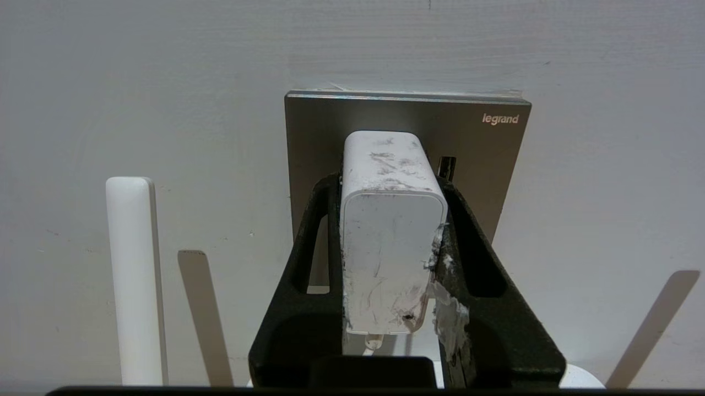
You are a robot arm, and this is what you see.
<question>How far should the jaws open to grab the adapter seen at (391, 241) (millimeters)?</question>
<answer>Approximately 28 millimeters</answer>
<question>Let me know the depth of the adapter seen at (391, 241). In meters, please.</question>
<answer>Approximately 0.102 meters</answer>
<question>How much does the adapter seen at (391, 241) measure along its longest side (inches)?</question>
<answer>Approximately 2.8 inches</answer>
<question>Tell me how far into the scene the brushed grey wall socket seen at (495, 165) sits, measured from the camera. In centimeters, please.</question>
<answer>Approximately 13.6 centimeters</answer>
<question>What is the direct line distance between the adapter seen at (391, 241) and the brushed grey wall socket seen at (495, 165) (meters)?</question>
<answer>Approximately 0.061 meters</answer>
